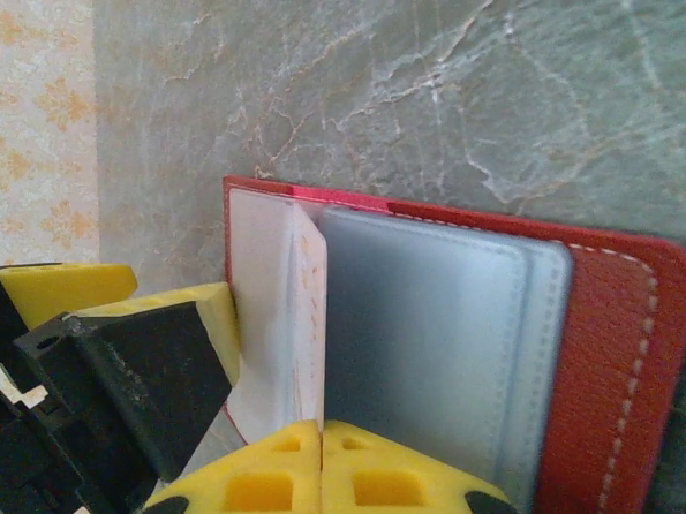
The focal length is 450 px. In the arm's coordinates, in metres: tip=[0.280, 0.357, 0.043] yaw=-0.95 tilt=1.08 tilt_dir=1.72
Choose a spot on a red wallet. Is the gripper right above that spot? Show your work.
Red wallet: at (623, 345)
Where the gripper would land: (392, 424)
Gap right in the image: about 0.046 m
Gap up in the image: about 0.026 m
Image right, in the arm's axes = (cos(yaw), sin(yaw)) = (cos(-0.95), sin(-0.95)) = (0.582, -0.813)
Image up, in the arm's axes = (-sin(yaw), cos(yaw)) = (0.813, 0.582)
Move = gap right * image right + gap up * image up = 0.046 * (0.582, -0.813) + 0.026 * (0.813, 0.582) = (0.048, -0.022) m
New position = tip + move = (0.280, 0.357) + (0.048, -0.022) = (0.328, 0.335) m
Length of the move = sqrt(0.048^2 + (-0.022)^2) = 0.053 m
Lined up (within 0.02 m)? 0.053 >= 0.02, so no
